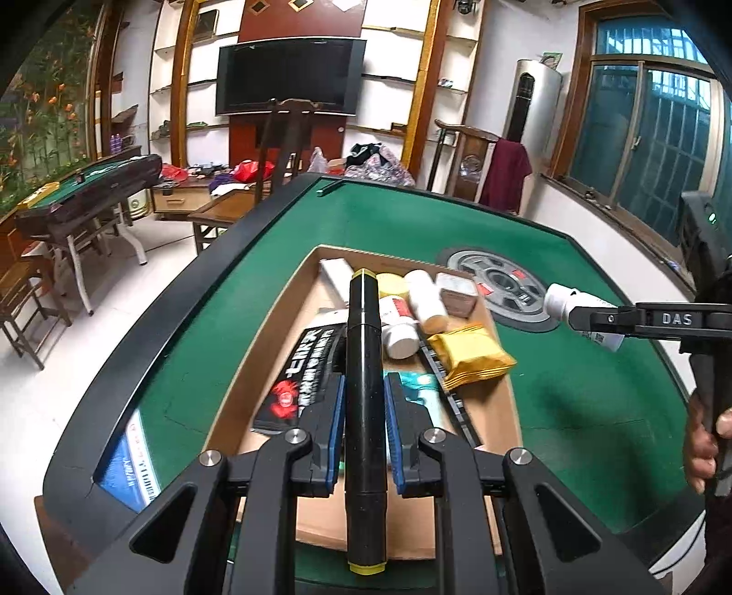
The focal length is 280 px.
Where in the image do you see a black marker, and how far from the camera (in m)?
(364, 365), 0.121 m

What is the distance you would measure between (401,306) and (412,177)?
7.029 feet

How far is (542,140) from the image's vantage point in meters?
1.461

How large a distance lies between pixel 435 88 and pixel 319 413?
2.357 m

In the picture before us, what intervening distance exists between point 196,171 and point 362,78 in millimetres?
1665

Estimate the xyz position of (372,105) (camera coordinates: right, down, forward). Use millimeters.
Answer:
(65, -1605, 1828)

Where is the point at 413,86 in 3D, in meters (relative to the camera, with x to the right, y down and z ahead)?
(0.388, -1.732, 1.685)

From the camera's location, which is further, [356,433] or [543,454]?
[543,454]

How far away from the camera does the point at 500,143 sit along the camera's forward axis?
1.099m

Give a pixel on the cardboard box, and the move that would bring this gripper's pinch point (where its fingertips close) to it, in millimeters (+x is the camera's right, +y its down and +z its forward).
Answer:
(275, 329), offset (-78, -15, 106)

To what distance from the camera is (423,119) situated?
1.797 m

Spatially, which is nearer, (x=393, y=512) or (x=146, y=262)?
(x=393, y=512)

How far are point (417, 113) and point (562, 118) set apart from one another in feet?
3.862

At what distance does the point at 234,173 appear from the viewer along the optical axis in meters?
1.969

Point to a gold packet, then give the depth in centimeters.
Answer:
(471, 354), 21.9 centimeters

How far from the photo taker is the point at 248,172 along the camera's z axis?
6.341 ft

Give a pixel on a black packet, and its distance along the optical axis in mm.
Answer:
(299, 375), 189 mm

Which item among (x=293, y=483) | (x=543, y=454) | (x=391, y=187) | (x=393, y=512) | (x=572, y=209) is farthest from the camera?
(x=572, y=209)

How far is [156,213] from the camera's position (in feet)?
6.970

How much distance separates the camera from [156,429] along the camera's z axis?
16.7cm

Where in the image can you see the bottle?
(561, 298)

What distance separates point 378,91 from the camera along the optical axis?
1744 millimetres
